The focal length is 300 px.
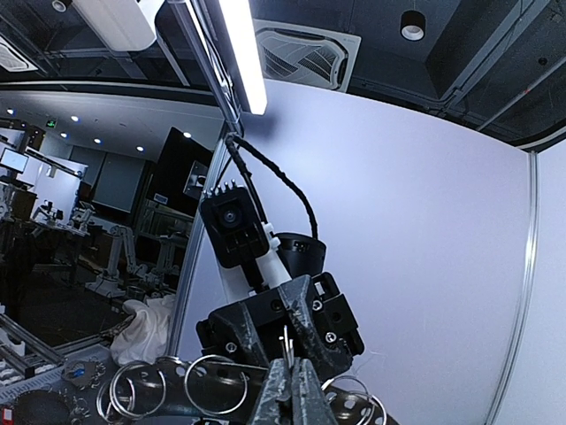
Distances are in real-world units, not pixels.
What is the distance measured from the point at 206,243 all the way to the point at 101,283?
758mm

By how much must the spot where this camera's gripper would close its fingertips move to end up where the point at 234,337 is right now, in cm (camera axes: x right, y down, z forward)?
(-3.0, 1.6, 6.2)

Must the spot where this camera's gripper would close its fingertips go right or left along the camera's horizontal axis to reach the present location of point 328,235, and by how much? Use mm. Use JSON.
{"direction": "right", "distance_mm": 108}

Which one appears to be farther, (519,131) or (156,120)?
(156,120)

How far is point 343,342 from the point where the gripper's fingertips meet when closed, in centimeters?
9.9

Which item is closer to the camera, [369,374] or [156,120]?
[369,374]

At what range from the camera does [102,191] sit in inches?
196.62

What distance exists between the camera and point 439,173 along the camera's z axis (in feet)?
2.651

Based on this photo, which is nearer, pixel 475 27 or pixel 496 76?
pixel 475 27

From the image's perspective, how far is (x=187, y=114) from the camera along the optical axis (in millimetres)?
3845

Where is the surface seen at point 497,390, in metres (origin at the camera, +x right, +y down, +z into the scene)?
(0.675, 0.577, 0.676)

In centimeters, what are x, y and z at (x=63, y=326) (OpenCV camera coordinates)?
(-205.6, 106.8, 208.4)

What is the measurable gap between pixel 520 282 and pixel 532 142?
2660 millimetres

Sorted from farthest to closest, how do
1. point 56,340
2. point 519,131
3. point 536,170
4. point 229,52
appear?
1. point 519,131
2. point 56,340
3. point 536,170
4. point 229,52

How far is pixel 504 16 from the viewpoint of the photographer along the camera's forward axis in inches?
62.72

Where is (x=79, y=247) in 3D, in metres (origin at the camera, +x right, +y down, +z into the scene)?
(-2.942, 0.531, 3.532)

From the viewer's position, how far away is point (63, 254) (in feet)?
11.431

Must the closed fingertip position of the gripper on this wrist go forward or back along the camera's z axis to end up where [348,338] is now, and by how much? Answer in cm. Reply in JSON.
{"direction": "forward", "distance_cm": 9.2}

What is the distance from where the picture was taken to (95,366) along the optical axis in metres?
0.581

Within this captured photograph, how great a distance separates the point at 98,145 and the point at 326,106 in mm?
5808

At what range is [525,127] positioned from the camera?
8.983ft

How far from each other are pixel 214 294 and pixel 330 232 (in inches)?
13.76

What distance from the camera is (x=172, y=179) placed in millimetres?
843

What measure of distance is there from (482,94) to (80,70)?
17.833 ft

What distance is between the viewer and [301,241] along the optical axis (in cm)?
27.8

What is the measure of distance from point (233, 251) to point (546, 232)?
998 mm

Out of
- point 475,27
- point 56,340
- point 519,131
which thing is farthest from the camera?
point 519,131
